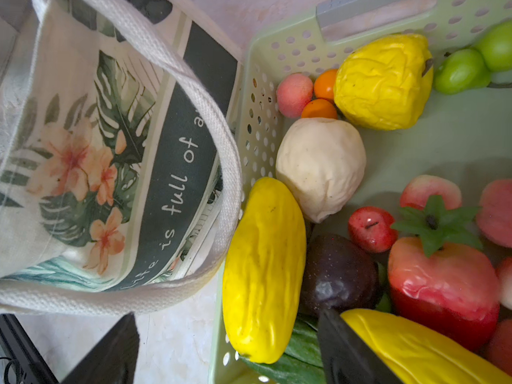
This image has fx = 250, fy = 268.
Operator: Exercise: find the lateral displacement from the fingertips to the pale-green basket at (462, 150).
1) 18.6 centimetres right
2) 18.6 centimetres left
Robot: 1
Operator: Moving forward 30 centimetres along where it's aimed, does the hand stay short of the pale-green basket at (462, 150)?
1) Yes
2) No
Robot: 2
